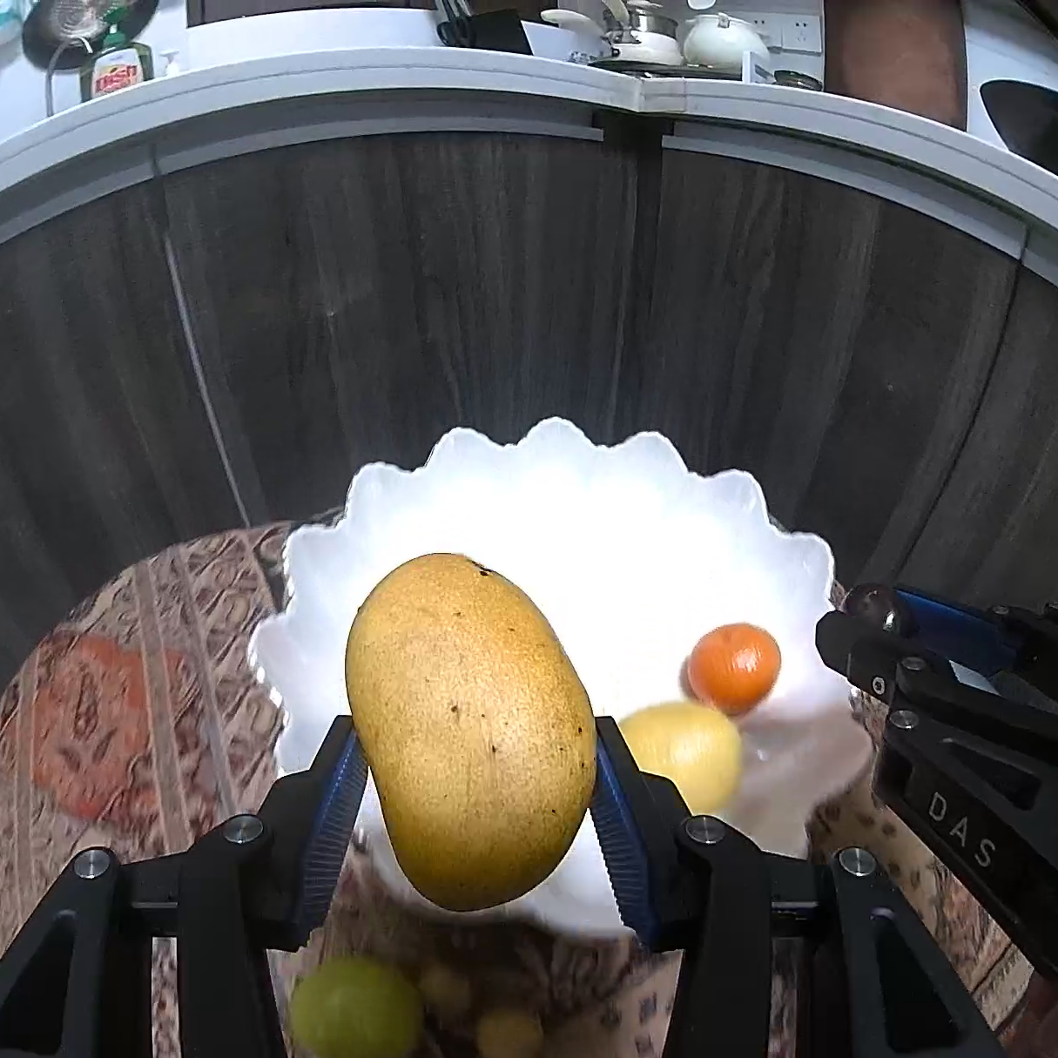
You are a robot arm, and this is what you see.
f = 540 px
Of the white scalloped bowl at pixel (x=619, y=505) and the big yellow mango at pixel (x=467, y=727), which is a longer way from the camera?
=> It would be the white scalloped bowl.
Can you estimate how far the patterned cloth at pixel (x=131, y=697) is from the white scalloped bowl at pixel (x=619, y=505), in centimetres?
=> roughly 31.6 cm
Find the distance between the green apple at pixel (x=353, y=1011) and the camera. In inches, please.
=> It's roughly 5.3 in from the lens.
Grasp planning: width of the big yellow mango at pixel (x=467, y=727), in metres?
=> I'd estimate 0.046 m.
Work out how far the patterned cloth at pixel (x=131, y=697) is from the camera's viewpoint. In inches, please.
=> Maybe 10.4 in.
